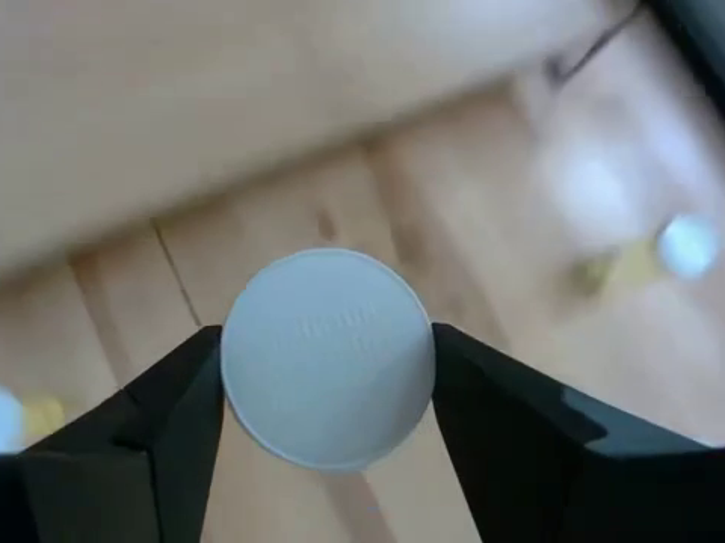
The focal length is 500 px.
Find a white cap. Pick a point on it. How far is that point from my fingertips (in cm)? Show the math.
Where the fingertips would meet: pixel (338, 351), depth ≈ 10.9 cm
White cap: pixel (327, 338), depth ≈ 10.0 cm
Ahead = object depth - fingertip depth = 10.0 - 10.9 = -0.9 cm
Right of the fingertips ≈ -0.3 cm
Down from the fingertips ≈ -0.4 cm
Straight-line distance = √(ahead² + right² + down²) = √((-0.9)² + (-0.3)² + (-0.4)²) = 1.0 cm
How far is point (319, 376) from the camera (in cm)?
9.9
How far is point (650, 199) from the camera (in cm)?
30.3
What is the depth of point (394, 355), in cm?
10.0
